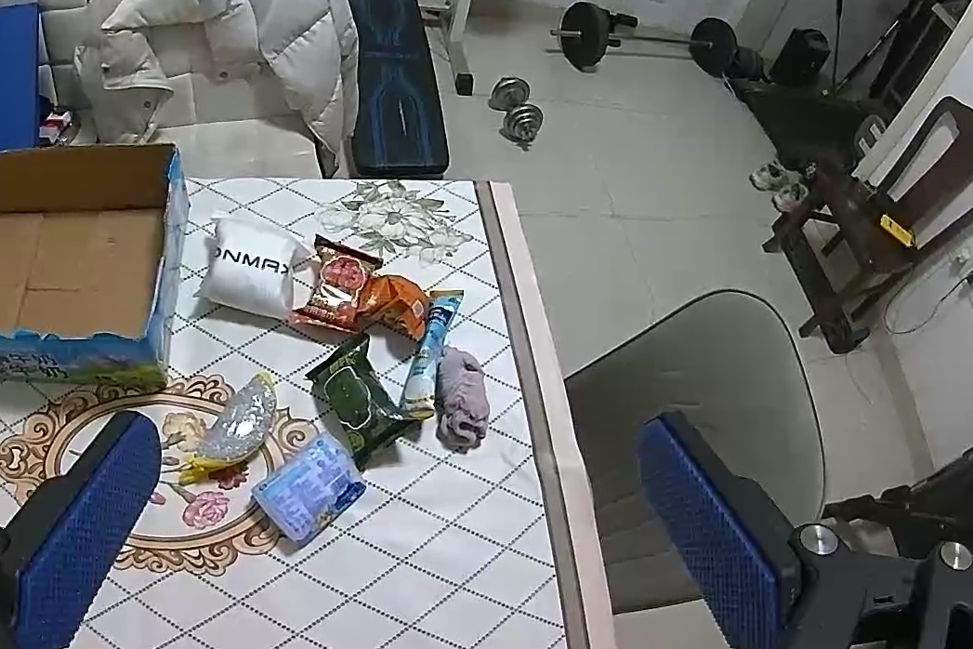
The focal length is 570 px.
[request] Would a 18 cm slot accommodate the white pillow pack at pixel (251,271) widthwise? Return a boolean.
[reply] true
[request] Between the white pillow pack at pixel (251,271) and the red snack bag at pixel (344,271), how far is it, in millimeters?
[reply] 106 mm
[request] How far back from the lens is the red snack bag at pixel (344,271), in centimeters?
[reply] 64.5 cm
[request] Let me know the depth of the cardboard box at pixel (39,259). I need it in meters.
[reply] 0.624 m
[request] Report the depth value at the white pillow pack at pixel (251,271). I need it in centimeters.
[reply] 60.8 cm
